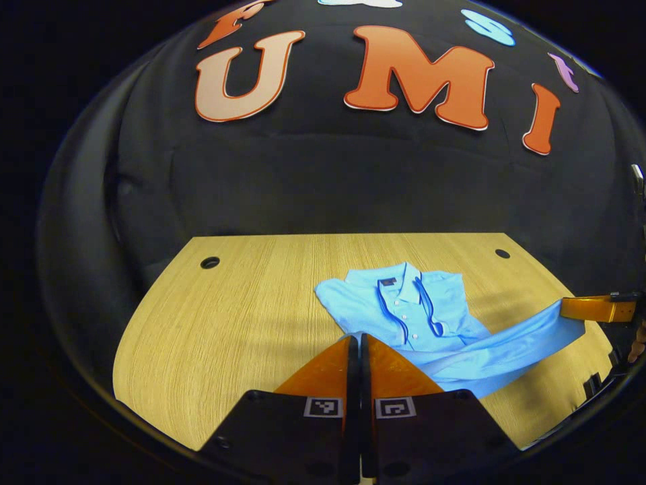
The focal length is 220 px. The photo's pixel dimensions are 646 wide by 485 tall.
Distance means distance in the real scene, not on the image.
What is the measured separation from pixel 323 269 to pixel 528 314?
1.643ft

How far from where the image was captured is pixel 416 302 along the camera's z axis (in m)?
0.37

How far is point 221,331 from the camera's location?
1.088 feet

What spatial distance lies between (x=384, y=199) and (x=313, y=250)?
243 millimetres

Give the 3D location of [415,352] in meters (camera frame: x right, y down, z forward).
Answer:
(0.101, 0.145, 0.200)

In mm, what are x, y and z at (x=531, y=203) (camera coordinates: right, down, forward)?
(744, -171, 488)

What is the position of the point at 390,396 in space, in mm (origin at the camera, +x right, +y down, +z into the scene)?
(25, 75, 66)

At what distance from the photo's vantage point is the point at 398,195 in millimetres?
529

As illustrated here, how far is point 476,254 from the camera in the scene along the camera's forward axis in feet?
1.67

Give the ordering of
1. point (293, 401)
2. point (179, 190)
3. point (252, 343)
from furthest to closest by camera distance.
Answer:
point (179, 190), point (252, 343), point (293, 401)

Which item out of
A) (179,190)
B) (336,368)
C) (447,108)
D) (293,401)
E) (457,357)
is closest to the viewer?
(293,401)

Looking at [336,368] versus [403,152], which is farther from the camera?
[403,152]

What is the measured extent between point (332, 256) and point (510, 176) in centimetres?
61.7

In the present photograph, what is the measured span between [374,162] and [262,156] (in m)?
0.28

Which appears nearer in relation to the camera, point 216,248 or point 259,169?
point 259,169

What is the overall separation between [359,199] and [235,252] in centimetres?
37.4

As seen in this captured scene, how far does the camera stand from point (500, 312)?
0.31 m

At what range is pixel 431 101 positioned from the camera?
34.3 cm

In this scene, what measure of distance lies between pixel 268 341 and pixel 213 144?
53.0 cm

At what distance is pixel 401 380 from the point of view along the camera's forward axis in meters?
0.08

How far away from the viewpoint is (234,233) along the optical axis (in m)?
0.63

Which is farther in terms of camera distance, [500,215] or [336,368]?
[500,215]

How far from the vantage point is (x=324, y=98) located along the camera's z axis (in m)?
0.38
